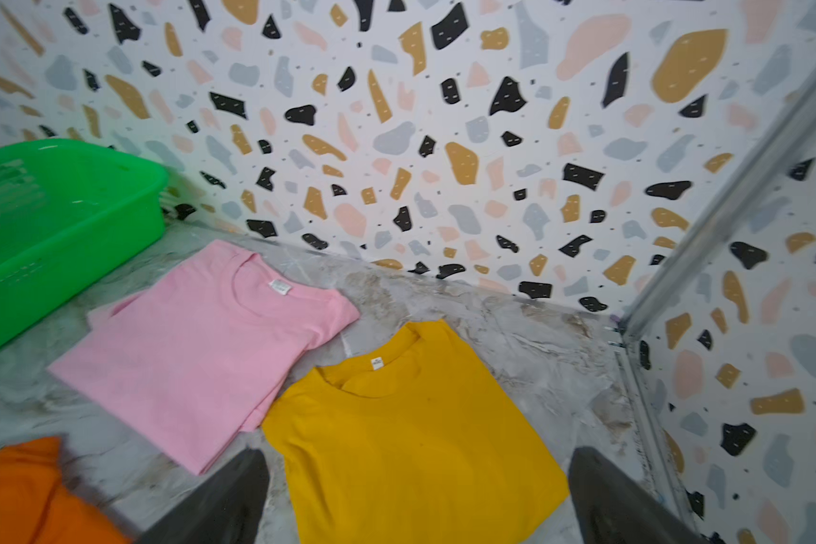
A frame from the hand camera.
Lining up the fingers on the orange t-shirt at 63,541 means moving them 11.4 in to the left and 8.1 in down.
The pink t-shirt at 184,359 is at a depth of 14.9 in.
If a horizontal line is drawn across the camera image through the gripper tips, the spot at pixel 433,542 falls below it.
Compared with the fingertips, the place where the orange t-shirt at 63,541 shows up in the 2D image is lower.
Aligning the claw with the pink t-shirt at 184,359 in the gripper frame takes 11.1 in to the left and 6.2 in down.
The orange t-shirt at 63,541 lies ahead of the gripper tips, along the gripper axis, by 3.1 in.
